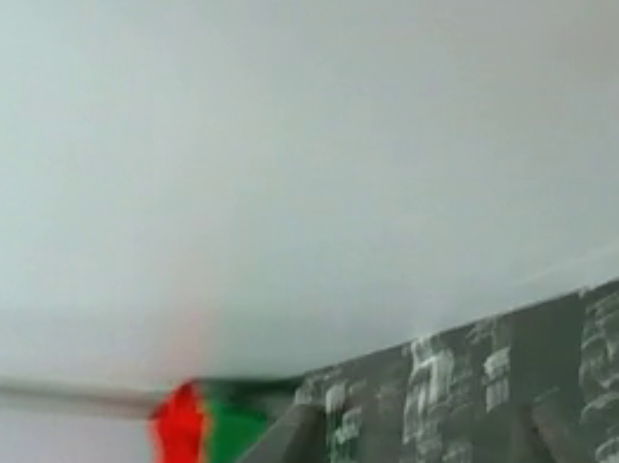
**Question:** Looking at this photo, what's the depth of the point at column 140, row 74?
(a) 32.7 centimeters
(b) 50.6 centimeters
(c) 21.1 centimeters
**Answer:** (c) 21.1 centimeters

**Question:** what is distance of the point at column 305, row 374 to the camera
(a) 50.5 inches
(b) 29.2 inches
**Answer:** (b) 29.2 inches

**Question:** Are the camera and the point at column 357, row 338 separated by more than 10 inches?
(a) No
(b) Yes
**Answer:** (b) Yes

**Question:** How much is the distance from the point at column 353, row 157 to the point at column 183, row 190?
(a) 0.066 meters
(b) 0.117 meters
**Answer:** (a) 0.066 meters

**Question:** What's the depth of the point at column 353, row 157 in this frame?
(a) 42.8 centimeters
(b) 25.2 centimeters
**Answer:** (b) 25.2 centimeters

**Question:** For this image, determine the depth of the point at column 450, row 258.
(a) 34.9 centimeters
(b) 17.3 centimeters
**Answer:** (a) 34.9 centimeters

